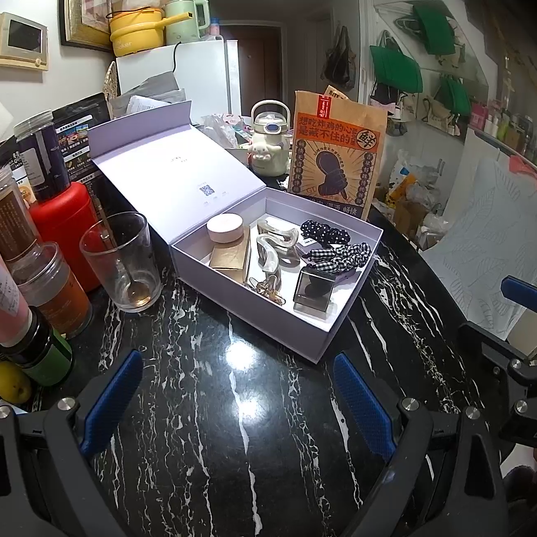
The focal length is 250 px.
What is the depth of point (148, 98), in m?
0.495
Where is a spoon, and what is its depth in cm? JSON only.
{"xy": [138, 292], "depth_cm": 29.2}
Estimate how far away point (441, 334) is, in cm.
26.0
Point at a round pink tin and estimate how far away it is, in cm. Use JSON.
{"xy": [224, 228], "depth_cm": 33.3}
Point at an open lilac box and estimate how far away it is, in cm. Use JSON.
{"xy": [316, 337], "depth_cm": 23.1}
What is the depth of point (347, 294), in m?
0.317
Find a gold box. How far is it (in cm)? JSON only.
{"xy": [231, 256], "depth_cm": 32.4}
